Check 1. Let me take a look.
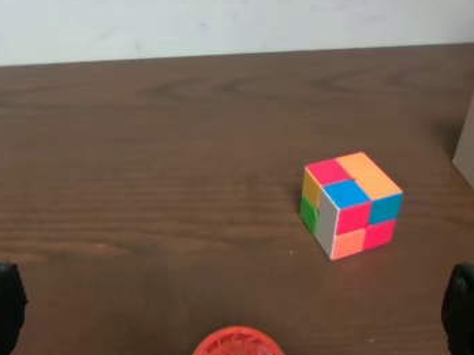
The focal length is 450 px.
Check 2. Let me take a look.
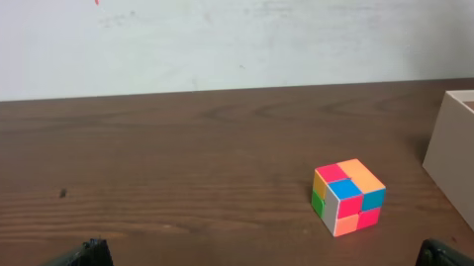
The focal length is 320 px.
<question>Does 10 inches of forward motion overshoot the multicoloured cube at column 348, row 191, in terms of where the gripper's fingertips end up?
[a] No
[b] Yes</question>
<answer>[b]</answer>
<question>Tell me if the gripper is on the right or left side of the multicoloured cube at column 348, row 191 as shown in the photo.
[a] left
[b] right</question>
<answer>[a]</answer>
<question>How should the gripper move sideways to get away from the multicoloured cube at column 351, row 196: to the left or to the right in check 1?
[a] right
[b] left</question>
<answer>[b]</answer>
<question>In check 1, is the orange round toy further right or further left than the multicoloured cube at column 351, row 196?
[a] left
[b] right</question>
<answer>[a]</answer>
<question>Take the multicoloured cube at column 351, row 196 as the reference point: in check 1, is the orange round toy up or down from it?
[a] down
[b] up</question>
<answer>[a]</answer>
